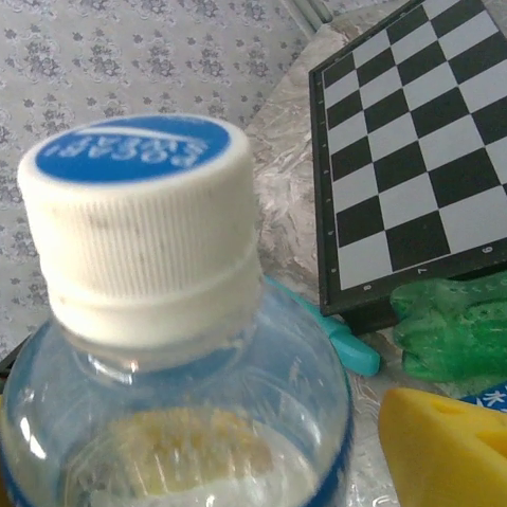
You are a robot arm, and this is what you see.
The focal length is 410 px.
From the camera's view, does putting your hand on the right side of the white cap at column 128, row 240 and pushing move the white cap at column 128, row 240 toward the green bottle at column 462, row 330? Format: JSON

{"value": "no"}

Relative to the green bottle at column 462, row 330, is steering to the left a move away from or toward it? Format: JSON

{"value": "away from"}

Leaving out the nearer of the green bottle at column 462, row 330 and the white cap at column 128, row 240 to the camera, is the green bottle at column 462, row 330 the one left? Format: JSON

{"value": "yes"}

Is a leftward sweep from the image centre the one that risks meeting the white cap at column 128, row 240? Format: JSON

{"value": "yes"}

